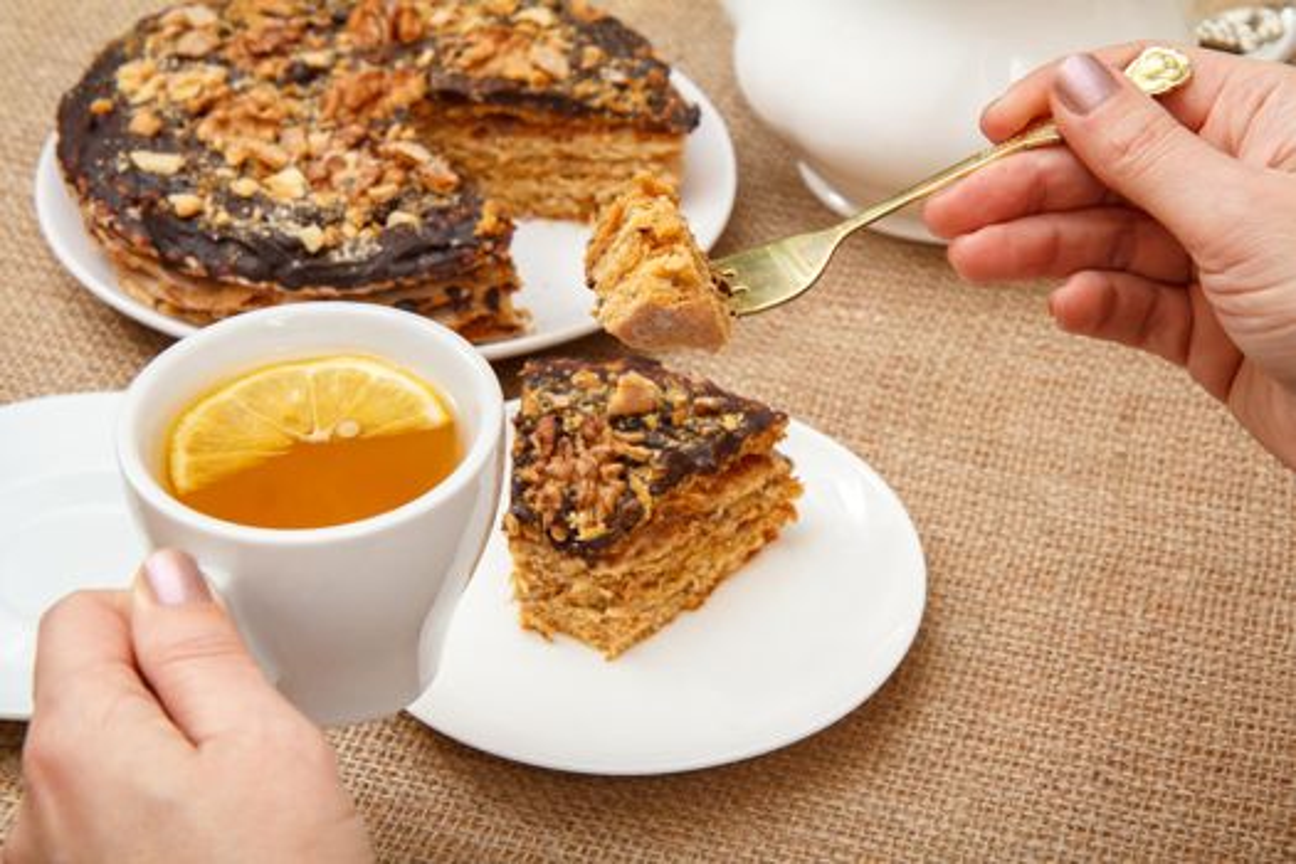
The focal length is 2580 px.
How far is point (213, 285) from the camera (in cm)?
84.4
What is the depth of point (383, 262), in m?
0.841
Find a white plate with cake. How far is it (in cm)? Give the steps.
Location: (677, 588)
Endpoints: (411, 712), (909, 519)
Apparent size = √((909 - 411)² + (712 - 519)²) = 534 px
Physical size ≈ 15.1 cm
Distance from the camera = focal length · physical size / apparent size = 2580 · 15.1 / 534 = 73.0 cm
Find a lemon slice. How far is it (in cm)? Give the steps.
Location: (294, 415)
Endpoints: (169, 445), (428, 386)
Apparent size = √((428 - 169)² + (445 - 386)²) = 266 px
Physical size ≈ 6.1 cm
Distance from the camera = focal length · physical size / apparent size = 2580 · 6.1 / 266 = 59.2 cm
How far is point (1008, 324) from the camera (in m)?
0.876
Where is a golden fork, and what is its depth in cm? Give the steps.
Location: (815, 250)
Endpoints: (731, 294), (1186, 58)
Apparent size = √((1186 - 731)² + (294 - 58)²) = 513 px
Physical size ≈ 14.2 cm
Distance from the camera = focal length · physical size / apparent size = 2580 · 14.2 / 513 = 71.4 cm
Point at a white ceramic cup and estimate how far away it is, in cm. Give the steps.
Location: (334, 571)
Endpoints: (260, 314), (398, 709)
Apparent size = √((398 - 260)² + (709 - 314)²) = 418 px
Physical size ≈ 9.5 cm
Distance from the camera = focal length · physical size / apparent size = 2580 · 9.5 / 418 = 58.6 cm
